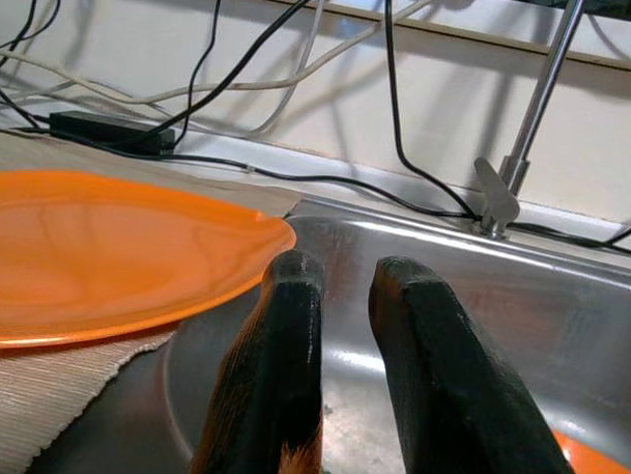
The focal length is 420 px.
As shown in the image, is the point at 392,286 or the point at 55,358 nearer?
the point at 392,286

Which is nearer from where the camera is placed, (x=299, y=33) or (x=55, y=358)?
(x=55, y=358)

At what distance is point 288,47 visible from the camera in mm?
494

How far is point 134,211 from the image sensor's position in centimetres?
30.2

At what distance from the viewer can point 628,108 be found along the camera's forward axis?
18.37 inches

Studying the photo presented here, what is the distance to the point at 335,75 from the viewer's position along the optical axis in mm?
498

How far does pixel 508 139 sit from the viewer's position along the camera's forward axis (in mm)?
495

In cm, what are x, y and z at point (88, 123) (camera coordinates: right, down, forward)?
(-26.9, -13.4, 48.7)

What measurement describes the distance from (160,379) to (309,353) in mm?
124

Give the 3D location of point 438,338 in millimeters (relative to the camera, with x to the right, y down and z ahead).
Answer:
(20, 16, 66)

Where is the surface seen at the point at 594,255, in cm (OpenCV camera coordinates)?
(32.9, 2.2, 48.4)

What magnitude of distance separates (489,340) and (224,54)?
1.698 ft

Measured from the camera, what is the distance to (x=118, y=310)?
17.5cm

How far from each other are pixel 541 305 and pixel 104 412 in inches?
17.17

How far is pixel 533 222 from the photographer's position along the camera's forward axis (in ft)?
1.68

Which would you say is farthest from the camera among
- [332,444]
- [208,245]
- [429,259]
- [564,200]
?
[564,200]

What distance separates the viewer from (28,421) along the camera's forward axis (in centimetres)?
12.3

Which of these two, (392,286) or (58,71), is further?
(58,71)

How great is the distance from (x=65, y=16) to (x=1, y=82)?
0.416 feet

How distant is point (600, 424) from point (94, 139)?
2.130ft

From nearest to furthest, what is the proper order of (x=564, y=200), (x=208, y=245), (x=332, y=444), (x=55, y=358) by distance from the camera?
1. (x=55, y=358)
2. (x=208, y=245)
3. (x=332, y=444)
4. (x=564, y=200)

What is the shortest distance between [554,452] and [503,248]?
42.2 cm

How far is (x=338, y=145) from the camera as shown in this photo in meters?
0.53
